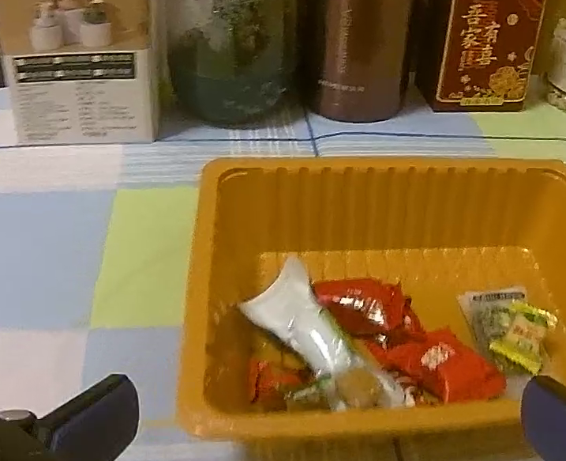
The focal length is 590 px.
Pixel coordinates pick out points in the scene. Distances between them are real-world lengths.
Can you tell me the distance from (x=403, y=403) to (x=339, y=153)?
284mm

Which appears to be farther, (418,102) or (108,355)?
(418,102)

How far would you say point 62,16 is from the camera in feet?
1.43

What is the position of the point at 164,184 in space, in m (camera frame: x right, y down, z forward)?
(-0.097, -0.037, 0.478)

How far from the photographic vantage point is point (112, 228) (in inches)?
17.17

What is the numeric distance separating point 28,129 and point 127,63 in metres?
0.12

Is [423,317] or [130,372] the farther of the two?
[423,317]

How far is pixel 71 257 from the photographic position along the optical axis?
409 mm

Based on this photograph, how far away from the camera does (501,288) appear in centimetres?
40.2

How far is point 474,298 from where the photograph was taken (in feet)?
1.20

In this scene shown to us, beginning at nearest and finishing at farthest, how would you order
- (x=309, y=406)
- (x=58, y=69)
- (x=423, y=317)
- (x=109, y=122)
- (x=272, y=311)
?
(x=309, y=406), (x=272, y=311), (x=423, y=317), (x=58, y=69), (x=109, y=122)

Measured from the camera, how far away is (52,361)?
0.34 m

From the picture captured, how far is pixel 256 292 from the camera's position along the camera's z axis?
1.295 feet

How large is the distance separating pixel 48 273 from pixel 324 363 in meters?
0.21

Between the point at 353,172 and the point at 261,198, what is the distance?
6.5cm

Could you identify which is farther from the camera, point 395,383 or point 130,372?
point 130,372

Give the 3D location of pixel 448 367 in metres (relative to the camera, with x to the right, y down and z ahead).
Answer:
(0.090, 0.075, 0.308)

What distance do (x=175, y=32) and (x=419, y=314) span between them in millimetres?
319

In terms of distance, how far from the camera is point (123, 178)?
0.48 metres

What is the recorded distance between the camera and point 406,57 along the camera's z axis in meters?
0.55

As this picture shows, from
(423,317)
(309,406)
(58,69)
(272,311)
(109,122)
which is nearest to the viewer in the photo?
(309,406)

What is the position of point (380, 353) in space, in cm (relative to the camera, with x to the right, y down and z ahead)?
(5.5, 7.1, 33.2)

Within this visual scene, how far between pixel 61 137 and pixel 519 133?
0.45 m
